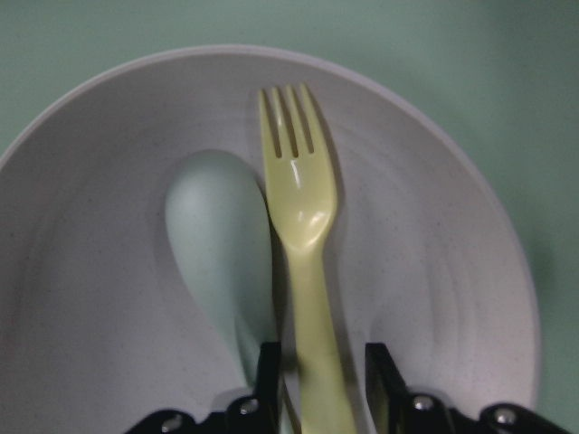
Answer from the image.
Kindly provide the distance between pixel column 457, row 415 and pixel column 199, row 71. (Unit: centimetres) About 12.4 cm.
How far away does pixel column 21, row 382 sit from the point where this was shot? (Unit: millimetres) About 159 mm.
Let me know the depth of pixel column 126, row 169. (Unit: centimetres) About 15.5 cm.
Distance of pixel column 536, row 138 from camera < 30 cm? Yes.
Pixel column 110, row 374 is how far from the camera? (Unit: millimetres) About 166 mm.
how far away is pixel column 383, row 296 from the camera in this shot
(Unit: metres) About 0.156 m.
